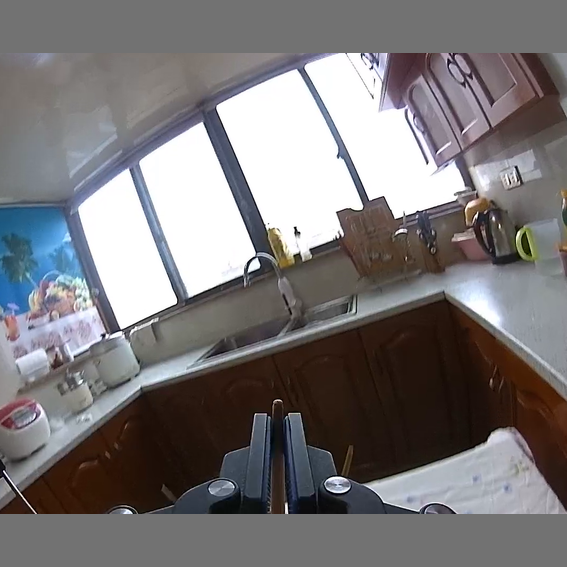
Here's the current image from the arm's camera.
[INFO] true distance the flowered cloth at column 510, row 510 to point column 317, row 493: 42.2 cm
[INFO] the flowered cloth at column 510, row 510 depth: 26.9 cm
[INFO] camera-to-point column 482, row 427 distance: 92.2 cm
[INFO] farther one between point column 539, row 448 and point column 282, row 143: point column 282, row 143
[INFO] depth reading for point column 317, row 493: 6.6 cm
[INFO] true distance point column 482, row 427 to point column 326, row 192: 146.5 cm
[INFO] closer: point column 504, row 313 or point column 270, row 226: point column 504, row 313
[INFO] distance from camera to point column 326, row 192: 186.8 cm
